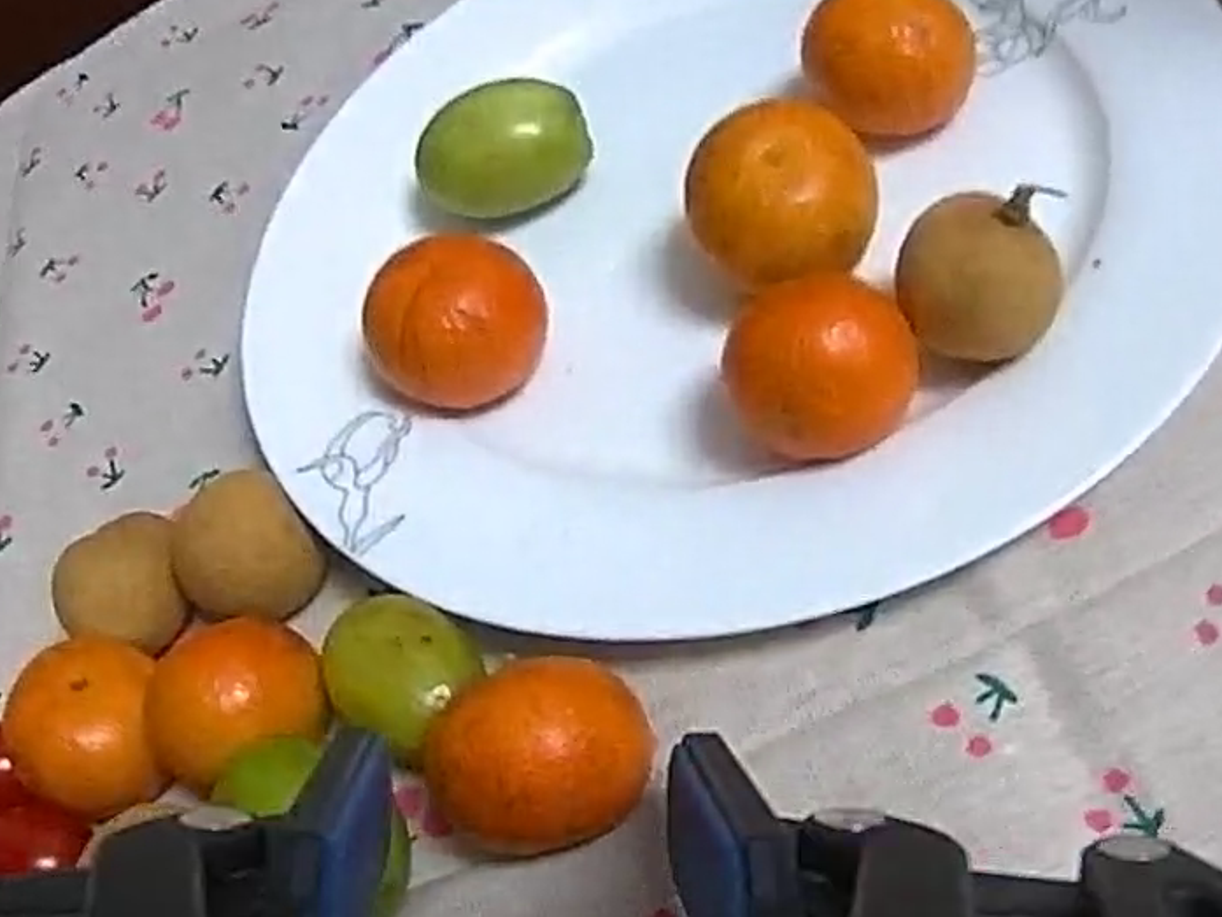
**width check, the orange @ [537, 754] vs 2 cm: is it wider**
Yes.

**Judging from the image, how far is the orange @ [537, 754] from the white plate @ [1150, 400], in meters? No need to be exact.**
Straight-line distance, the orange @ [537, 754] to the white plate @ [1150, 400]: 0.10 m.

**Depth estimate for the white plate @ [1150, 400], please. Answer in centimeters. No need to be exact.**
Looking through the camera, the white plate @ [1150, 400] is about 18 cm away.

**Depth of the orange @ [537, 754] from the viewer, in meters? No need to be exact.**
The z-distance from the camera to the orange @ [537, 754] is 0.17 m.

